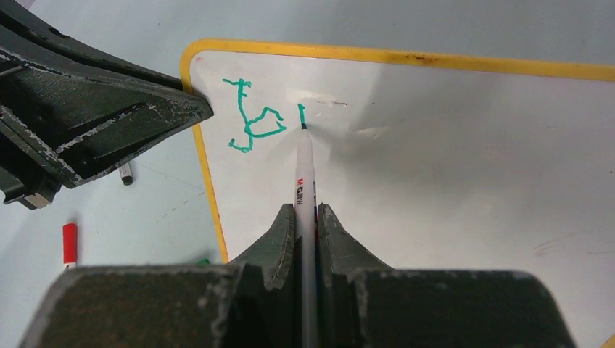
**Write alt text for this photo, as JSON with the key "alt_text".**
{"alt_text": "A robot gripper holding a marker and writing in green on a yellow-edged whiteboard"}

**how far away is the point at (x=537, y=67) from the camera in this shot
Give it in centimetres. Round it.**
14 cm

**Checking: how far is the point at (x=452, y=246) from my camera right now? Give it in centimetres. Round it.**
20 cm

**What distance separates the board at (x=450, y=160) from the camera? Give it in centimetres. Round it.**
17 cm

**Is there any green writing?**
Yes, there are green marks on the white board.

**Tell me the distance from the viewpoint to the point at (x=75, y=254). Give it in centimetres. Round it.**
33 cm

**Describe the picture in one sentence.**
A black gripper holds a marker against a white board with a yellow edge, where some green strokes have been drawn.

